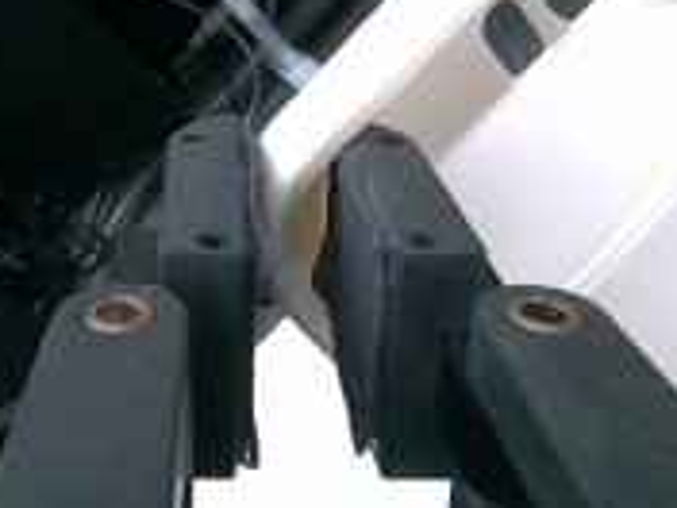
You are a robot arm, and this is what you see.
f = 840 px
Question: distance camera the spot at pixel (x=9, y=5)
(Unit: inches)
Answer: Roughly 54.6 in

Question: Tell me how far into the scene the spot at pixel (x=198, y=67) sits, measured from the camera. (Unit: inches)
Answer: Roughly 73.0 in

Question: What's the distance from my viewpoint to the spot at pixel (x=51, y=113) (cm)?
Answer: Roughly 158.4 cm

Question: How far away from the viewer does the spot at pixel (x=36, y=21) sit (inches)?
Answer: Roughly 55.6 in

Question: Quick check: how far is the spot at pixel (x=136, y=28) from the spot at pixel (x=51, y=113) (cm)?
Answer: Roughly 28.9 cm

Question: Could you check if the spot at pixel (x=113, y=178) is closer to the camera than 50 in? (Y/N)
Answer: N

